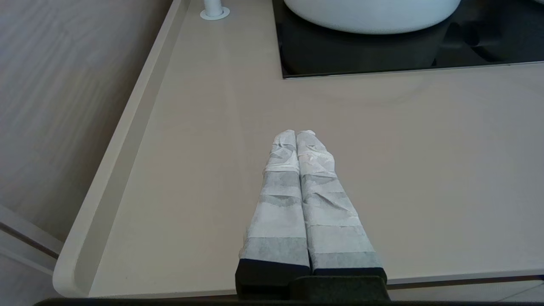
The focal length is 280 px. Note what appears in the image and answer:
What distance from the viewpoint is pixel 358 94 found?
0.362 meters

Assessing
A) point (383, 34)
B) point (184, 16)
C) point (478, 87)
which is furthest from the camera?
point (184, 16)

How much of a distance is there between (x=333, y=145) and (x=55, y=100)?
29.3 centimetres

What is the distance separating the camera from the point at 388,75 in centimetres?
38.5

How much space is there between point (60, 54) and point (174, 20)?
0.758 ft

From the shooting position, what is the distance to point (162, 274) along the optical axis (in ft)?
0.760

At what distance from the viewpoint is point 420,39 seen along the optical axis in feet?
1.422

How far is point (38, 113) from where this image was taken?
25.8 centimetres

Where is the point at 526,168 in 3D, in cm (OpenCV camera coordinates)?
(26.0, 1.2, 28.0)

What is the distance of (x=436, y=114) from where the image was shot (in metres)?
0.332

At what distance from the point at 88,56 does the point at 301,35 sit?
0.311 m

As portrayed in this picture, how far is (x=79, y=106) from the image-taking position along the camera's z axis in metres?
0.309

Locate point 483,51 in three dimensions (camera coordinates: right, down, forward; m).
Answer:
(0.314, -0.156, 0.406)

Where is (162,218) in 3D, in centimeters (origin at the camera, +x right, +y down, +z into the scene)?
(-10.5, 5.9, 26.3)

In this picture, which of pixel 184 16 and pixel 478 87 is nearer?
pixel 478 87

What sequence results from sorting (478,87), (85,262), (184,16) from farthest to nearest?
1. (184,16)
2. (478,87)
3. (85,262)

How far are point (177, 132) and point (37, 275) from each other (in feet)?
0.616

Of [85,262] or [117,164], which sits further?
[117,164]

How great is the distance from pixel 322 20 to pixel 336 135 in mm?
239

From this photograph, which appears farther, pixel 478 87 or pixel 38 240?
pixel 478 87

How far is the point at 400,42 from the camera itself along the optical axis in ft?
1.416

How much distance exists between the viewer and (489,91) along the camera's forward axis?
0.355 m

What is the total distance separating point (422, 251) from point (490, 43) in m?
0.374
